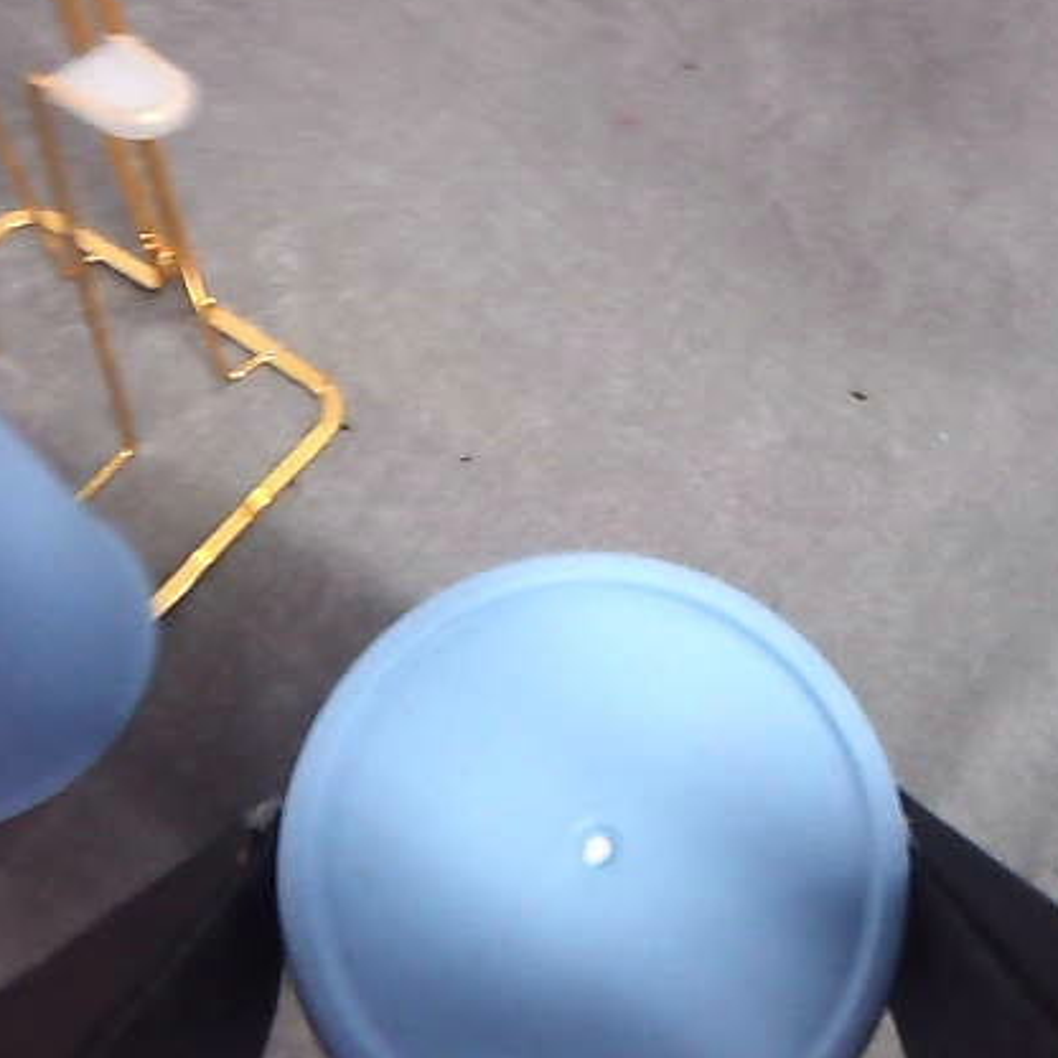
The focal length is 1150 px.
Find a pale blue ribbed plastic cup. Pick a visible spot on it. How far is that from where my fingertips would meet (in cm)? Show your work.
Where the fingertips would meet: at (589, 830), depth ≈ 12.3 cm
Pale blue ribbed plastic cup: at (593, 843), depth ≈ 10.4 cm
Ahead = object depth − fingertip depth = 10.4 − 12.3 = -1.9 cm
Right of the fingertips ≈ 0.0 cm
Down from the fingertips ≈ -0.4 cm
Total distance = √(ahead² + right² + down²) = √((-1.9)² + 0.0² + (-0.4)²) = 1.9 cm
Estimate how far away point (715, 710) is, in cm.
11.0
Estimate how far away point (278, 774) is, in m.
0.308
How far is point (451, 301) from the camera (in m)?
0.380
